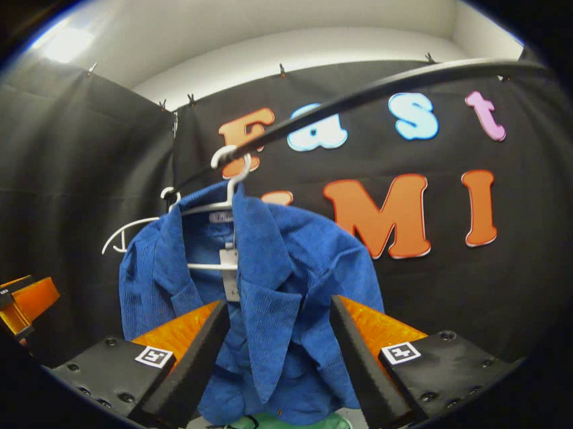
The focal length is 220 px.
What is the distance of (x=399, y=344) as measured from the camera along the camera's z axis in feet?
0.231

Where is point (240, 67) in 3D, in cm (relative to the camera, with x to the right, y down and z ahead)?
(-38.3, -146.2, 143.0)

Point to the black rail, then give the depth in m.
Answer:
(355,97), 0.158 m

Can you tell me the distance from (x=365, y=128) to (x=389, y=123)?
0.327 ft

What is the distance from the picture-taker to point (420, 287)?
585mm

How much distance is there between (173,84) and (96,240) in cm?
191.0

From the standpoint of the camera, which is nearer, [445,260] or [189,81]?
[445,260]

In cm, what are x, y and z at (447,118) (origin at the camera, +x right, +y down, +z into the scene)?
(64.1, -41.8, 58.5)

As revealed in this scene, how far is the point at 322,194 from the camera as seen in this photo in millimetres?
702

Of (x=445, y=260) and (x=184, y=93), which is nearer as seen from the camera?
(x=445, y=260)

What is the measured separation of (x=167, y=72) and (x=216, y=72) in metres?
0.755

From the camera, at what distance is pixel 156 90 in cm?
161.4

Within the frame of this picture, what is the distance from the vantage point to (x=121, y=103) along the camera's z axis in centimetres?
60.4

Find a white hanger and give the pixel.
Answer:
(231, 184)

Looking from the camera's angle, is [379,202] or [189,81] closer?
[379,202]

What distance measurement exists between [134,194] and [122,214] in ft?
0.358

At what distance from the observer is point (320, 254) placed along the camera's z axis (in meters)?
0.252

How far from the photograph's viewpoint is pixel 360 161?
67.7 centimetres

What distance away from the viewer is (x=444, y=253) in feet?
1.876
